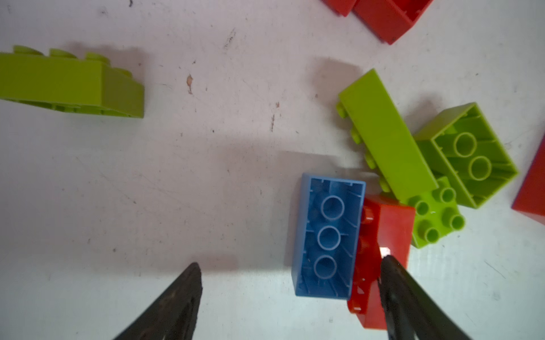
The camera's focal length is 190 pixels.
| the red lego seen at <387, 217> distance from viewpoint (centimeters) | 10.0 |
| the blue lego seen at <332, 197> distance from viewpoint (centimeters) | 10.8 |
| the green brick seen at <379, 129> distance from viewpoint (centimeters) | 9.6 |
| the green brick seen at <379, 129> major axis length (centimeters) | 6.3 |
